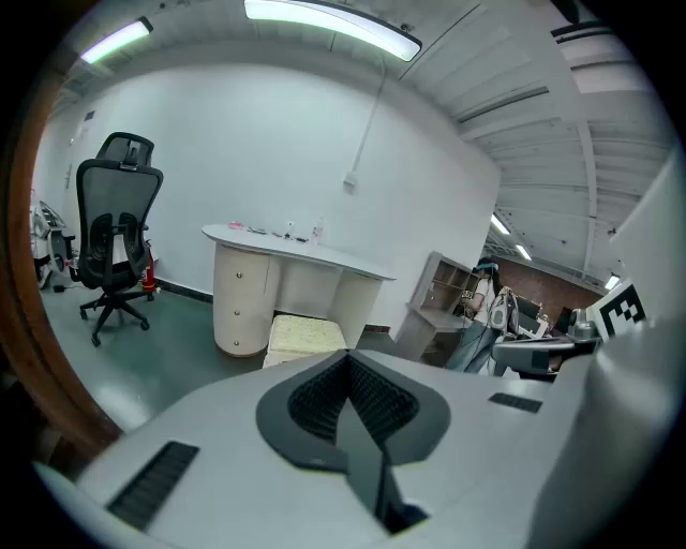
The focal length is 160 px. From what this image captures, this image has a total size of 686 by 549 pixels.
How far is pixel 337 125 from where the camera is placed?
3.461 feet

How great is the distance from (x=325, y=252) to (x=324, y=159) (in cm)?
76.7

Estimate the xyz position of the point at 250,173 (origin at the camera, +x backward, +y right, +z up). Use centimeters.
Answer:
(-101.6, -71.4, 75.7)

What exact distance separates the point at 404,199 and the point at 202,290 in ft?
6.705

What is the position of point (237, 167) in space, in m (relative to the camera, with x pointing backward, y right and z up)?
(-0.976, -0.816, 0.802)

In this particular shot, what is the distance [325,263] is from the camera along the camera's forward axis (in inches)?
32.92

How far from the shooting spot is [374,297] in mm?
1071

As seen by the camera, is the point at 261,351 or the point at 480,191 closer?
the point at 261,351

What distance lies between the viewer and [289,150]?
1.038m

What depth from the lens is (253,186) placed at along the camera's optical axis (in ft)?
3.453

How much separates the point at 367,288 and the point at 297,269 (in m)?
0.657

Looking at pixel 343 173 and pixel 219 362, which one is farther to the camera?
pixel 343 173

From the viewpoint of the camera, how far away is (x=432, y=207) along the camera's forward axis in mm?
1473

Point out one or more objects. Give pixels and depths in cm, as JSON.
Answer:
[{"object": "dressing table", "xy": [294, 250], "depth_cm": 84.2}, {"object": "stool", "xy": [304, 334], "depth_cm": 72.9}]

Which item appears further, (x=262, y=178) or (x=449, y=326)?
(x=449, y=326)

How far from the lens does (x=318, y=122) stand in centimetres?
101.5

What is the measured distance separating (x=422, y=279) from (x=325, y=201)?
4.152 ft

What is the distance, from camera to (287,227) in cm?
118.6
